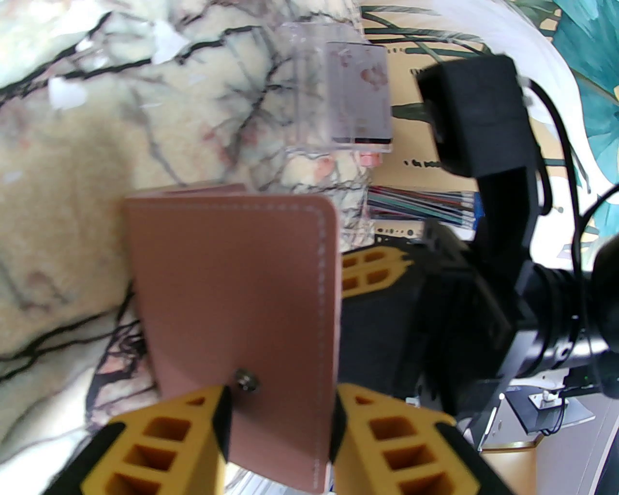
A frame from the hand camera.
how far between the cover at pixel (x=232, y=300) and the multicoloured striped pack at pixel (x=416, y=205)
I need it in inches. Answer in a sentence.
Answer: distance from the cover at pixel (x=232, y=300) to the multicoloured striped pack at pixel (x=416, y=205) is roughly 19.1 inches
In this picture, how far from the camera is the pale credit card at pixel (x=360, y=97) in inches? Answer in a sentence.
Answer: The pale credit card at pixel (x=360, y=97) sits 9.7 inches from the camera.
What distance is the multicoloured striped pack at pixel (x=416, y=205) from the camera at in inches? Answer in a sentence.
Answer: The distance from the camera to the multicoloured striped pack at pixel (x=416, y=205) comes out to 19.7 inches.
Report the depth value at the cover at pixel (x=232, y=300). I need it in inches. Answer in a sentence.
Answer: From the viewpoint of this photo, the cover at pixel (x=232, y=300) is 3.2 inches away.
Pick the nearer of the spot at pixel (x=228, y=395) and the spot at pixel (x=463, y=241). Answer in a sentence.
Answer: Of the spot at pixel (x=228, y=395) and the spot at pixel (x=463, y=241), the one in front from the camera's view is the spot at pixel (x=228, y=395).
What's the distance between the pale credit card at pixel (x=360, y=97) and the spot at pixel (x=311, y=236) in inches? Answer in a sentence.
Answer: As the crow flies, the pale credit card at pixel (x=360, y=97) to the spot at pixel (x=311, y=236) is 8.7 inches.
